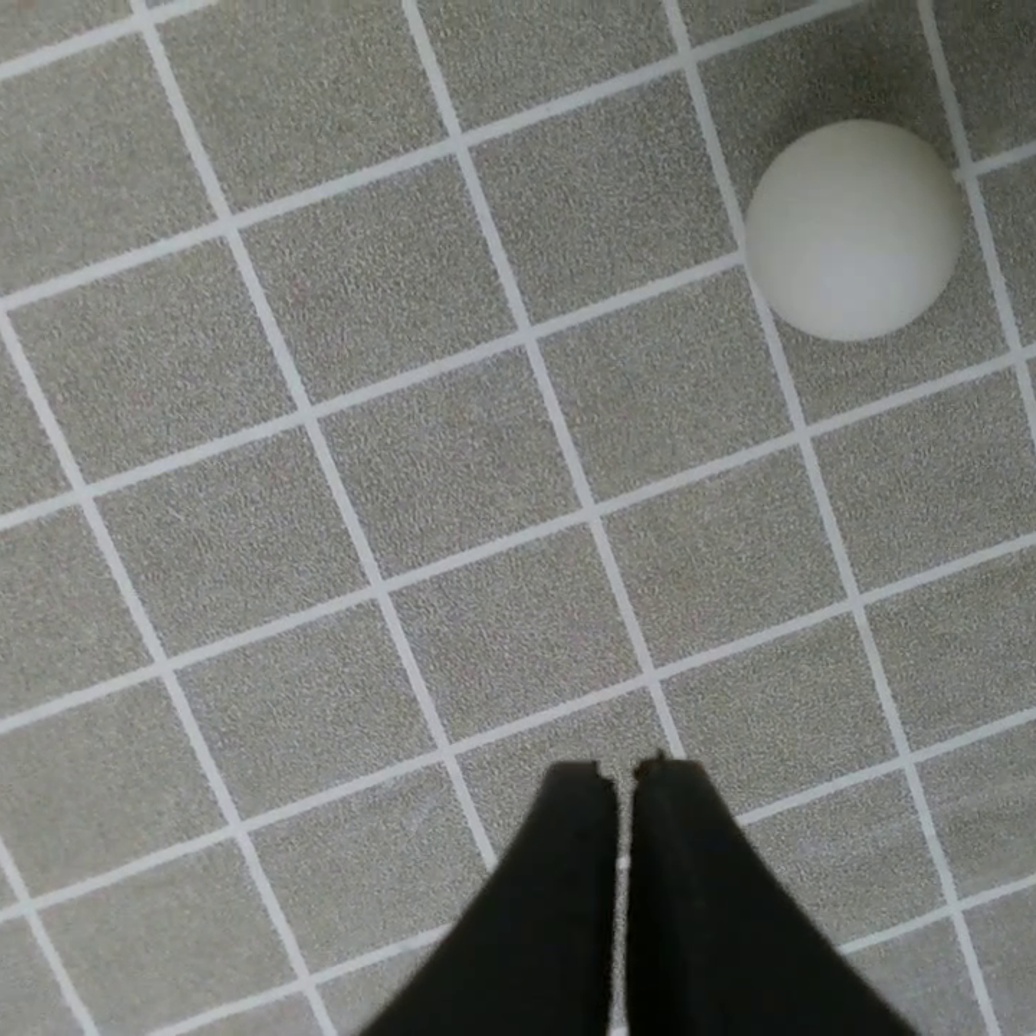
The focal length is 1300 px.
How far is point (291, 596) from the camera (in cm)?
27.2
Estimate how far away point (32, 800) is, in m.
0.28
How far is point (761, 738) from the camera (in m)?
0.29
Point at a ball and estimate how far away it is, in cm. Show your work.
Location: (855, 220)
Edges: (855, 121), (855, 340)
Size in the image = 340 - 121 = 219 px
Real size ~ 4.0 cm
Distance = focal length * real size / size in the image = 1300 * 4.0 / 219 = 23.7 cm
